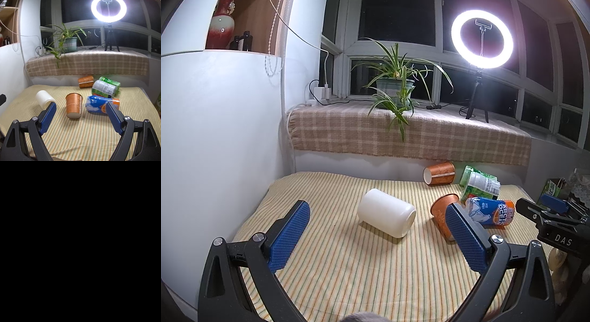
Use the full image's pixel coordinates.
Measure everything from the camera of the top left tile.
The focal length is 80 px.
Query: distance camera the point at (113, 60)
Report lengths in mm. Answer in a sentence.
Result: From the lens, the point at (113, 60) is about 395 millimeters away.
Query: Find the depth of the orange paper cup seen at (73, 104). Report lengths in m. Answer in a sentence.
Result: The distance from the camera to the orange paper cup seen at (73, 104) is 0.256 meters.
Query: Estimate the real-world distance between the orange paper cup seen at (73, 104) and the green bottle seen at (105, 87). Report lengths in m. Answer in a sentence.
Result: distance from the orange paper cup seen at (73, 104) to the green bottle seen at (105, 87) is roughly 0.146 meters
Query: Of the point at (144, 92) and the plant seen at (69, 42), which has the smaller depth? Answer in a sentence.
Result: Of the point at (144, 92) and the plant seen at (69, 42), the shallower in depth is the point at (144, 92).
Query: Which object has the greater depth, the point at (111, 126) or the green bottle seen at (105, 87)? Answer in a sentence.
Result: Of the pair the point at (111, 126) and the green bottle seen at (105, 87), the one farther out is the green bottle seen at (105, 87).
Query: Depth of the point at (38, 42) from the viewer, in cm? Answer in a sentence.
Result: From the viewpoint of this photo, the point at (38, 42) is 65.8 centimeters away.
